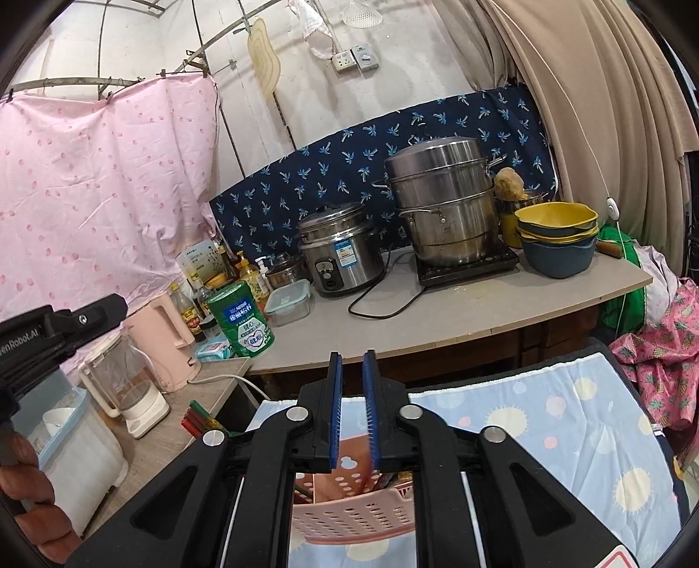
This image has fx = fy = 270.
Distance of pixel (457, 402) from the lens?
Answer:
The depth is 37.9 cm.
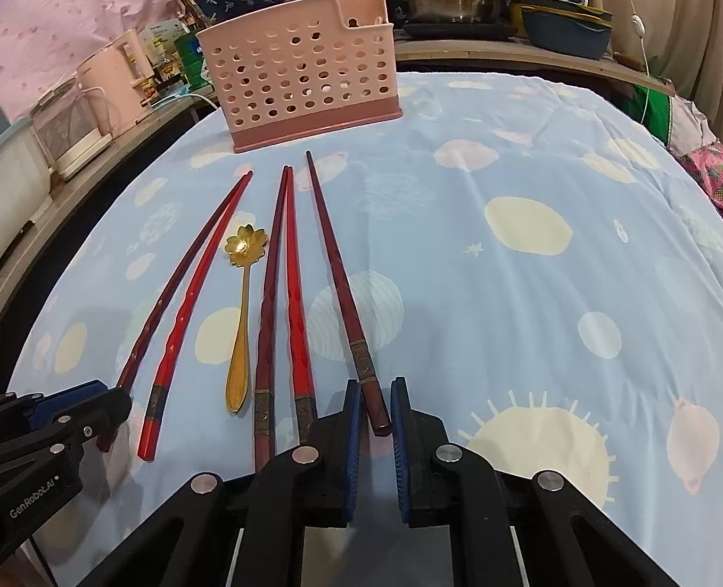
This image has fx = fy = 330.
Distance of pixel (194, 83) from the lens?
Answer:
The depth is 61.6 cm.
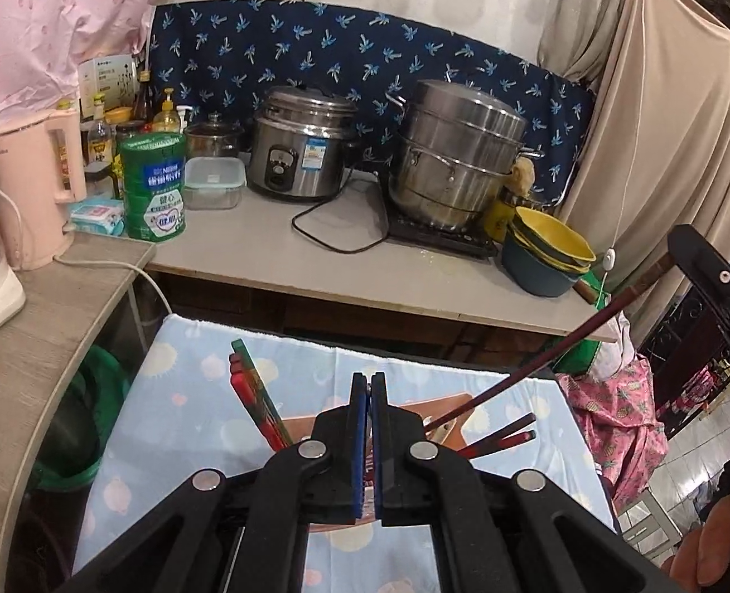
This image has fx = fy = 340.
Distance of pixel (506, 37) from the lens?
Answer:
The depth is 83.7 cm.
